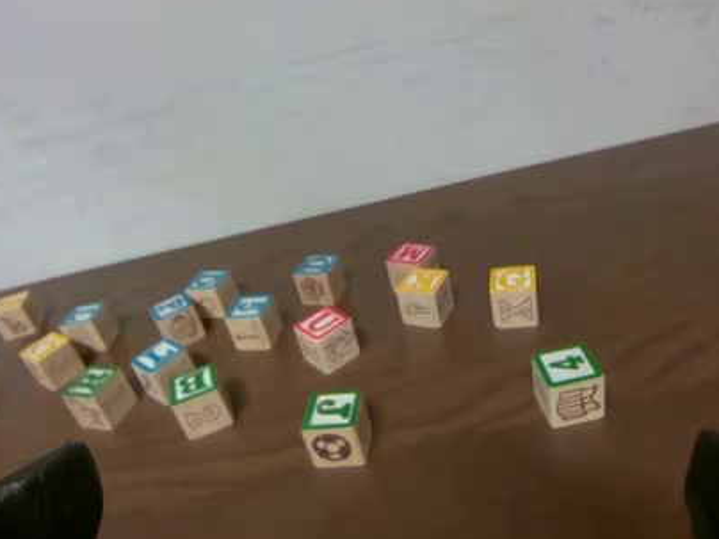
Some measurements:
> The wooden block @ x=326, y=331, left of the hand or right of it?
Left, no doubt.
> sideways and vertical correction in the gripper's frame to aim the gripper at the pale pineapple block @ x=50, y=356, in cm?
Move 25.1cm left and 16.0cm down.
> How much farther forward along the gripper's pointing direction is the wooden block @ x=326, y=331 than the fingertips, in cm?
26.3cm along the approach axis.
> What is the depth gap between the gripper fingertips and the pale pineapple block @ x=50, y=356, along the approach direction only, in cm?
About 29.6cm along the axis.
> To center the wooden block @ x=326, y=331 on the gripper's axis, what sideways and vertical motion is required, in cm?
It's 3.9cm left and 11.8cm down in the gripper's frame.
